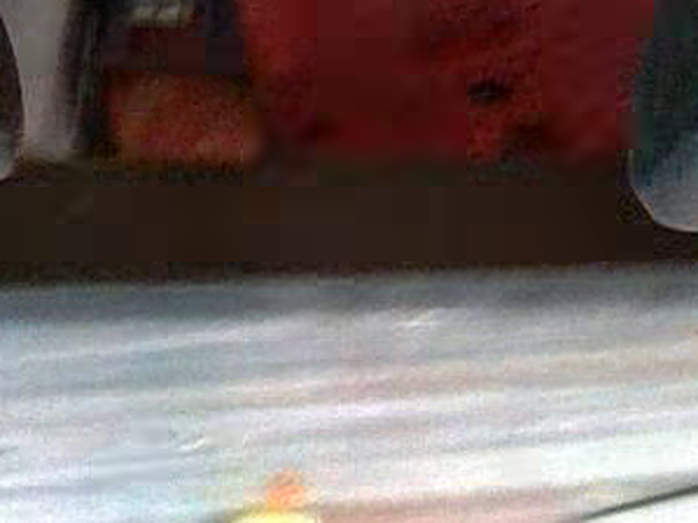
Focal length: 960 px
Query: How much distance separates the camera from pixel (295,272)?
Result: 33.0 cm.
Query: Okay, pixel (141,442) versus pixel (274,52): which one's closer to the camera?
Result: Pixel (141,442).
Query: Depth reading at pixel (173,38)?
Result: 102.6 cm.
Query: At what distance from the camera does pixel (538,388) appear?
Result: 38.8 cm.
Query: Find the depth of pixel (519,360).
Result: 36.0 cm.
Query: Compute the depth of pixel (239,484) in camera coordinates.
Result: 48.0 cm.
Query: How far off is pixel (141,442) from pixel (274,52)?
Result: 29.2 cm.
